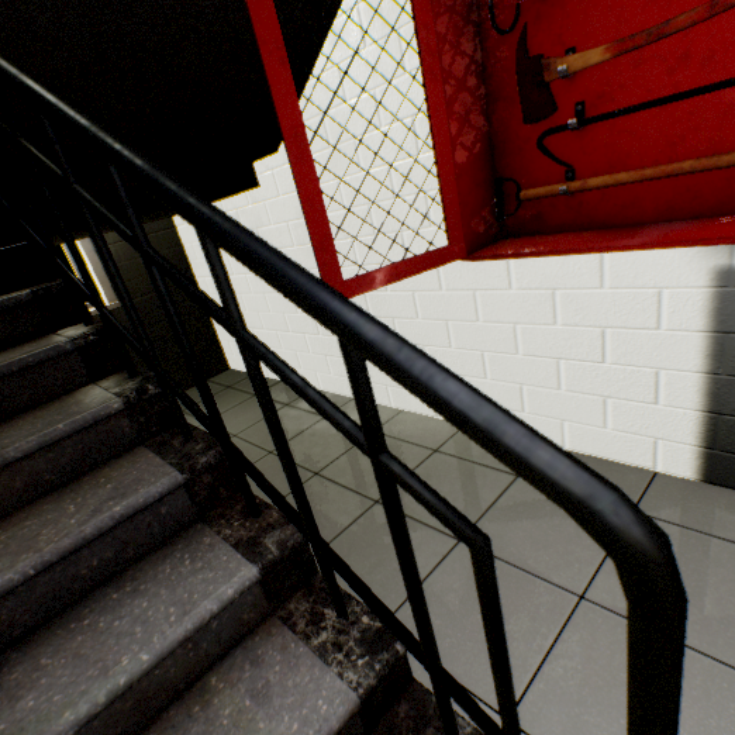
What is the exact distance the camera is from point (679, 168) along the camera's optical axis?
152cm

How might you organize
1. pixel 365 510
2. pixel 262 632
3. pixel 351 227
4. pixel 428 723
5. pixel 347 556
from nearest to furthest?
pixel 428 723 → pixel 262 632 → pixel 347 556 → pixel 365 510 → pixel 351 227

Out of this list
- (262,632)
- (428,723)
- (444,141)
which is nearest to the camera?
(428,723)

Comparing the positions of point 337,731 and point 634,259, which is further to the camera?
point 634,259

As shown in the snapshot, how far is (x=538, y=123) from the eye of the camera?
5.86ft

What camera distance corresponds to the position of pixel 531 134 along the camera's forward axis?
5.97ft

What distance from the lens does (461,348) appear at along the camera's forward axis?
2.52 m

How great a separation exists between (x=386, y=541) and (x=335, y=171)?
2.02m

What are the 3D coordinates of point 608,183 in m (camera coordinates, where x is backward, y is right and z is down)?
(-1.67, 0.86, -0.65)

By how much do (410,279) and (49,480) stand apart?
6.34ft

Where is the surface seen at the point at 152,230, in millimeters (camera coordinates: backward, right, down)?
(-4182, -2007, -1270)

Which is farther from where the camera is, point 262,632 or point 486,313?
point 486,313

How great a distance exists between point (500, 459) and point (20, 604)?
3.84ft

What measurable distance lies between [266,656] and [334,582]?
0.23 m

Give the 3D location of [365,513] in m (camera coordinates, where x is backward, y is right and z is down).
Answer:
(-2.21, -0.01, 0.73)

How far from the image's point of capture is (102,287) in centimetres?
392

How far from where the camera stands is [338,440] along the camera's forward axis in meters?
2.93

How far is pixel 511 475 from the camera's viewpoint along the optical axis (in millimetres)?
2233

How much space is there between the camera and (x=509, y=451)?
461 millimetres

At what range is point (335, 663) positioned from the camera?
971 millimetres

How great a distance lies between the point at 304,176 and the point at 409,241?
40.5 inches

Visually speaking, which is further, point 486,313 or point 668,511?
point 486,313

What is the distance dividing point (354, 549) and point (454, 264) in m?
1.47
